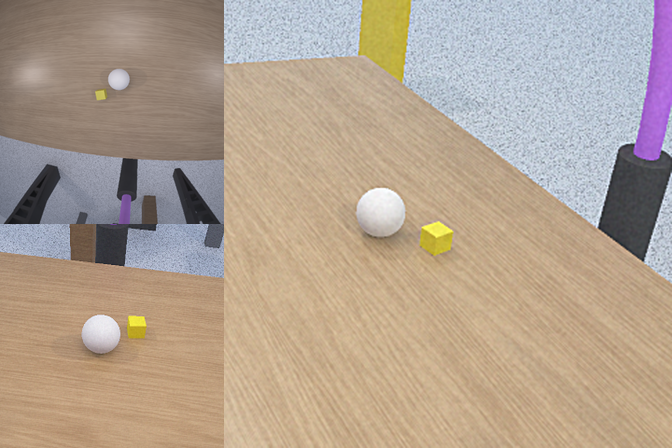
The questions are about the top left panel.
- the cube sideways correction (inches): 2.3 left
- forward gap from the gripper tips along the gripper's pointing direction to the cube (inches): 13.0
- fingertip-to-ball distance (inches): 11.7
